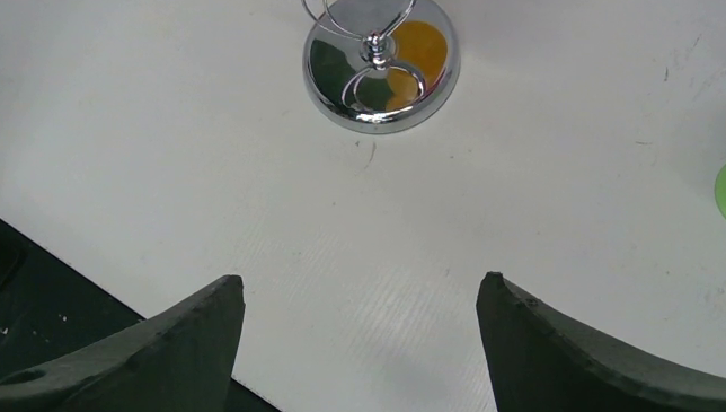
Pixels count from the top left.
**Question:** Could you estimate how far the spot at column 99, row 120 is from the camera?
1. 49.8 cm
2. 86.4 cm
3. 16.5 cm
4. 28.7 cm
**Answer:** 1

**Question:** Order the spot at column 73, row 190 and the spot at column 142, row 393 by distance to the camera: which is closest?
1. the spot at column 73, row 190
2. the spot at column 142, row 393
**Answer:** 2

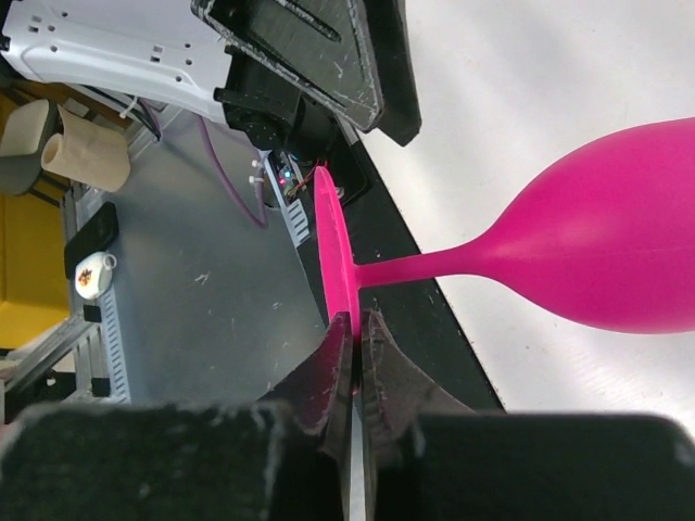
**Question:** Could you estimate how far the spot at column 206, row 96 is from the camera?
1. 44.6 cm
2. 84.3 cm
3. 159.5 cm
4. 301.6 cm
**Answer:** 1

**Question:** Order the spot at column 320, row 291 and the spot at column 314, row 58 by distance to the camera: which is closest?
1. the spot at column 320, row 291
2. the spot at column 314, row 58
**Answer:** 2

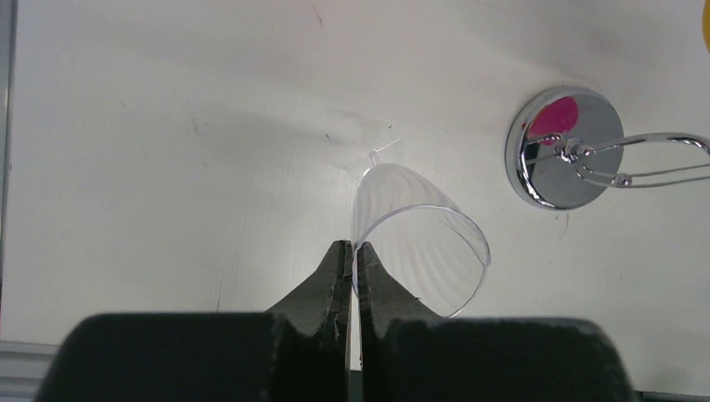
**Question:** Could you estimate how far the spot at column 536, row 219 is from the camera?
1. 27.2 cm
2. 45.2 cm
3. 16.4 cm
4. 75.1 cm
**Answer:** 2

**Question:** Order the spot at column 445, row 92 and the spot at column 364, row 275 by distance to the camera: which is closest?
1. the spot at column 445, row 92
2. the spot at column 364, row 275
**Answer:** 2

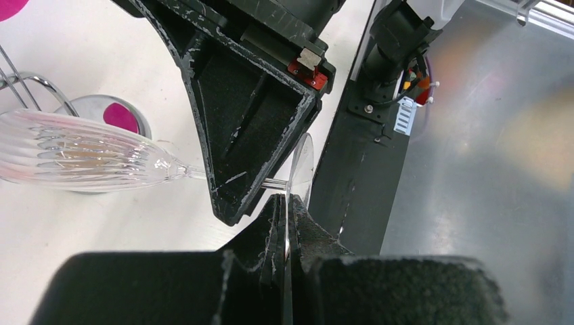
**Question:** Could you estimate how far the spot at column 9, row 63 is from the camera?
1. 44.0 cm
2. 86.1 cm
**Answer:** 1

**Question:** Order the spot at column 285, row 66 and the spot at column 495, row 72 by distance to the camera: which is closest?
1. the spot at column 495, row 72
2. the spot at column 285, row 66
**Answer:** 2

